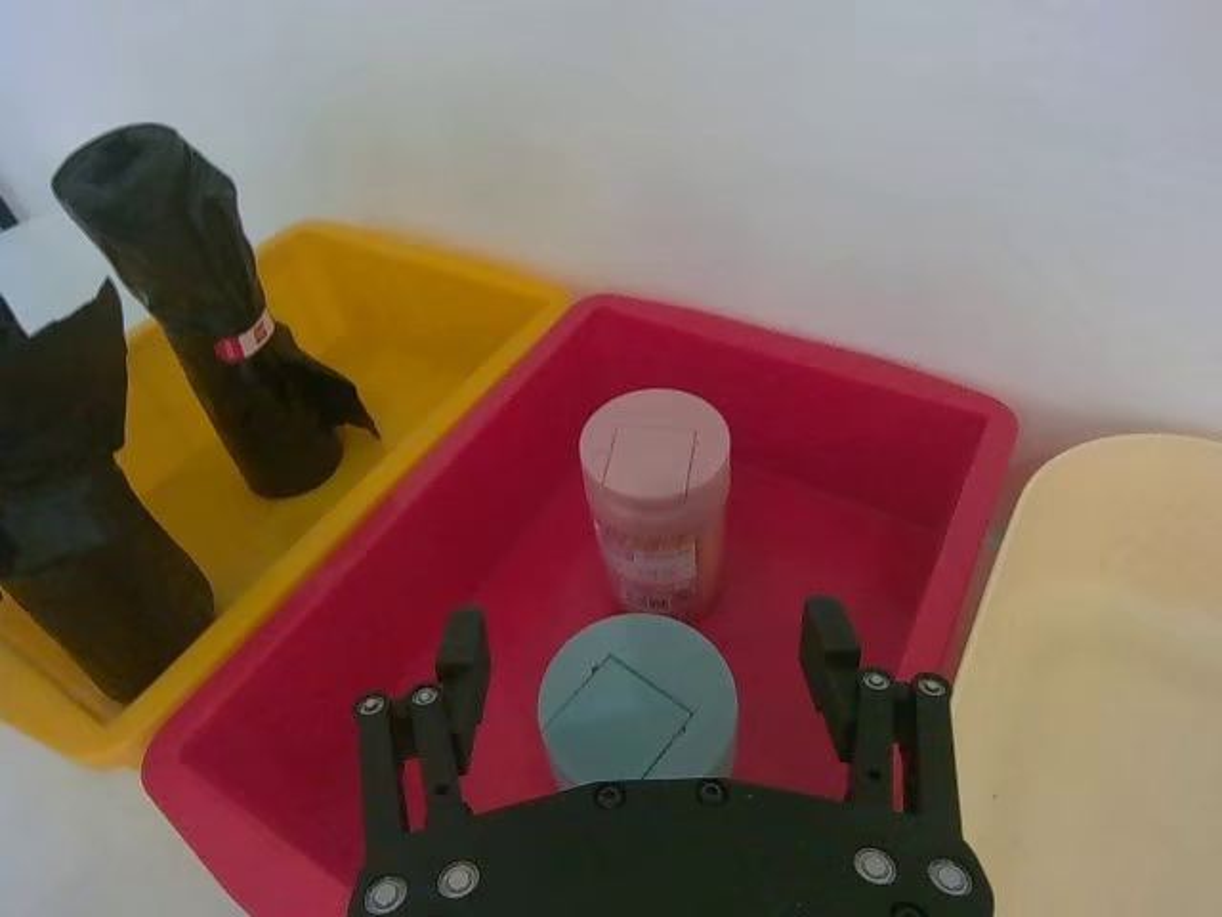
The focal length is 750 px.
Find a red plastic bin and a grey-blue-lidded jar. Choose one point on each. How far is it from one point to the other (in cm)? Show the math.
Red plastic bin: at (841, 554), depth ≈ 30.4 cm
Grey-blue-lidded jar: at (634, 713), depth ≈ 18.3 cm
Offset across the image ≈ 9.0 cm
Depth offset = 30.4 − 18.3 = 12.1 cm
Distance = √(offset across the image² + depth offset²) = √(9.0² + 12.1²) = 15.1 cm
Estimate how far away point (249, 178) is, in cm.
44.7
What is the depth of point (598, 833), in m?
0.102
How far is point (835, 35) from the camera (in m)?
0.231
